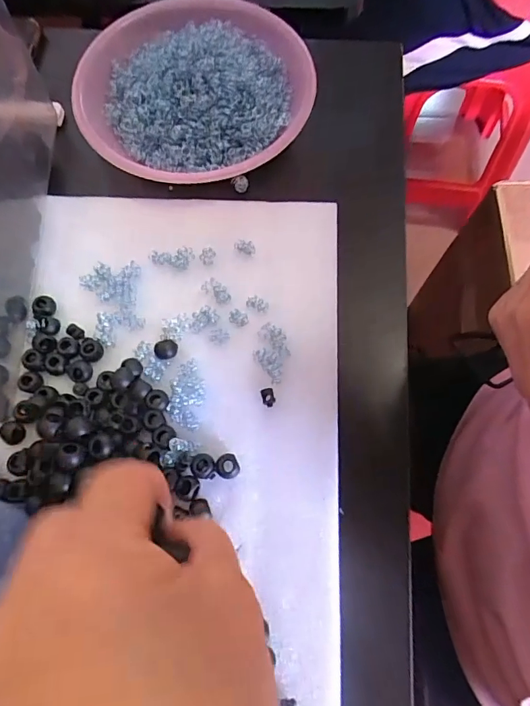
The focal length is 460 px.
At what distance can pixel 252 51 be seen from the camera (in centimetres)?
38.8

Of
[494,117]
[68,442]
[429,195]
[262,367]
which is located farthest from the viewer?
[494,117]

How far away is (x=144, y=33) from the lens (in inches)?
15.93

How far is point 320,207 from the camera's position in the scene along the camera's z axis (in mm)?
360

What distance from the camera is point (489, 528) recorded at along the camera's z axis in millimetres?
369

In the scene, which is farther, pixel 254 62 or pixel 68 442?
pixel 254 62

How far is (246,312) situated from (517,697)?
345 mm

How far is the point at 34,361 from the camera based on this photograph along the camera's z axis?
12.32 inches

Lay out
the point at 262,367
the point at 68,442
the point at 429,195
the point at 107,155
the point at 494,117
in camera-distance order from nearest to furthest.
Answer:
the point at 68,442 → the point at 262,367 → the point at 107,155 → the point at 429,195 → the point at 494,117

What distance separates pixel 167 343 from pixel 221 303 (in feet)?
0.159

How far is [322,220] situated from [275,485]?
204 mm

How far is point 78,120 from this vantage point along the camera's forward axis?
36.7cm

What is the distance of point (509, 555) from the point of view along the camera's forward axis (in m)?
0.353

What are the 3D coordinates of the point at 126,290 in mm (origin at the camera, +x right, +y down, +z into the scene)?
(-101, -46, 333)

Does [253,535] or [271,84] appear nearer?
[253,535]

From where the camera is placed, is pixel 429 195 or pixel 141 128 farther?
pixel 429 195

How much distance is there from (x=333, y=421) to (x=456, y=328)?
49.2 cm

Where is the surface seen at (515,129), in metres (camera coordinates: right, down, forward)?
(0.533, -0.476, 0.969)

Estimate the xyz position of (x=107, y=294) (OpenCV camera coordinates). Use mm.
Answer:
(-115, -43, 332)

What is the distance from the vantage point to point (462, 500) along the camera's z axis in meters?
0.391

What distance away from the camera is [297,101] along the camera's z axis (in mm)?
376

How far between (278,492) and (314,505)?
24 millimetres

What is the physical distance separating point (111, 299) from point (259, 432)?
14.4 centimetres
